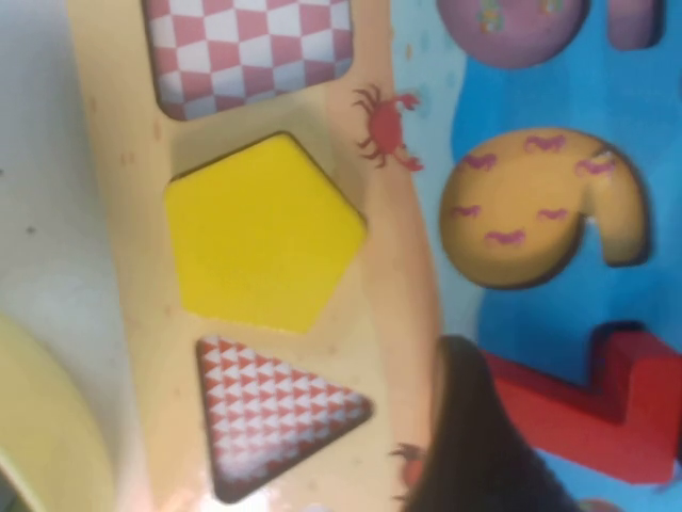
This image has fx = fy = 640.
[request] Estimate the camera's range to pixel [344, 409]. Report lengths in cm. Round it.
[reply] 13
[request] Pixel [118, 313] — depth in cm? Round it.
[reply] 13
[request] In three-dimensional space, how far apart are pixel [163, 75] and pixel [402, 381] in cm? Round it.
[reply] 7
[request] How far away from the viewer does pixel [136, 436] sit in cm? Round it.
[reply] 13
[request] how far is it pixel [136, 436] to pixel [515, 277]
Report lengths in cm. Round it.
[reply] 8
